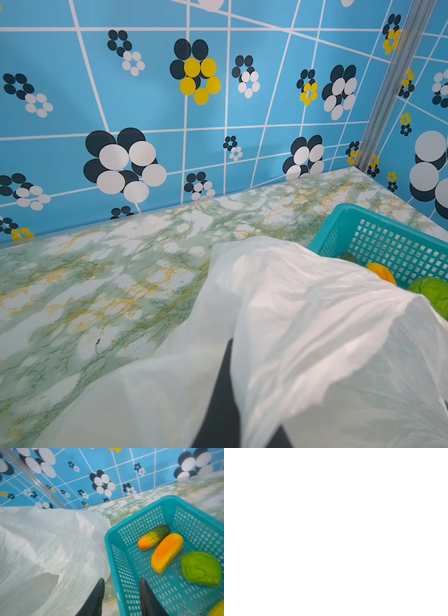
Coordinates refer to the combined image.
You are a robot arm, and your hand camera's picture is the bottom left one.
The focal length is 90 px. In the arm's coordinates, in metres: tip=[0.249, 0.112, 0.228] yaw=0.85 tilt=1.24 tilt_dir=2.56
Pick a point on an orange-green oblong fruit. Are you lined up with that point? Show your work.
Orange-green oblong fruit: at (153, 536)
Where the gripper would land if lowered straight down: (152, 606)
Error right in the image ≈ 0.050 m
Error up in the image ≈ 0.164 m
Image right, in the arm's axes = (cos(yaw), sin(yaw)) = (cos(0.85), sin(0.85)) = (0.660, 0.751)
Image up, in the arm's axes = (-sin(yaw), cos(yaw)) = (-0.751, 0.660)
Move = error right · image right + error up · image up = 0.050 · (0.660, 0.751) + 0.164 · (-0.751, 0.660) = (-0.090, 0.146) m
New position = tip + move = (0.249, 0.112) + (-0.090, 0.146) = (0.159, 0.258) m
Length of the move = √((-0.090)² + 0.146²) = 0.172 m
Lined up (within 0.02 m)? 0.172 ≥ 0.02, so no
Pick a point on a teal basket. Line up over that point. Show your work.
Teal basket: at (110, 537)
Where the gripper would land if lowered straight down: (152, 606)
Error right in the image ≈ -0.088 m
Error up in the image ≈ 0.168 m
Image right, in the arm's axes = (cos(yaw), sin(yaw)) = (cos(0.85), sin(0.85)) = (0.660, 0.751)
Image up, in the arm's axes = (-sin(yaw), cos(yaw)) = (-0.751, 0.660)
Move = error right · image right + error up · image up = -0.088 · (0.660, 0.751) + 0.168 · (-0.751, 0.660) = (-0.184, 0.045) m
New position = tip + move = (0.249, 0.112) + (-0.184, 0.045) = (0.065, 0.157) m
Length of the move = √((-0.184)² + 0.045²) = 0.189 m
Lined up before moving (within 0.02 m)? 0.189 ≥ 0.02, so no
